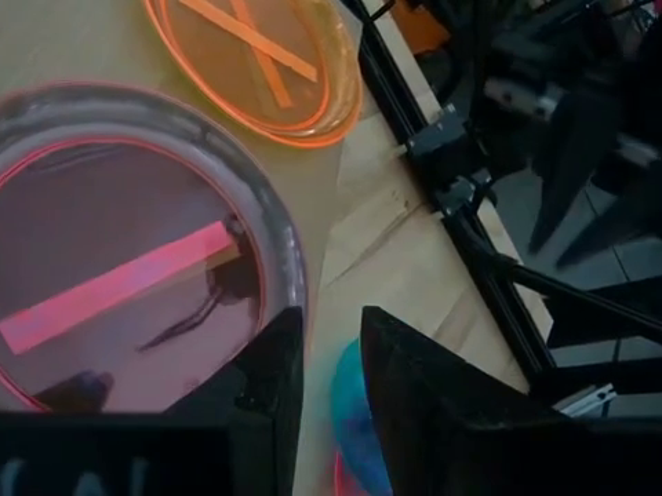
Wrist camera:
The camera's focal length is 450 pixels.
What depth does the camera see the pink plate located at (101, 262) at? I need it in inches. about 6.4in
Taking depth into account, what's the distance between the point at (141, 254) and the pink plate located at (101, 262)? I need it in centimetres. about 1.6cm
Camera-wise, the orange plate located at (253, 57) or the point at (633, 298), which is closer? the orange plate located at (253, 57)
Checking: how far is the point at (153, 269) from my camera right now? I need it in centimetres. about 17.7cm
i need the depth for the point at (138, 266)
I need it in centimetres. about 17.3cm
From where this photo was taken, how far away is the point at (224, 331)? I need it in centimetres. about 19.1cm
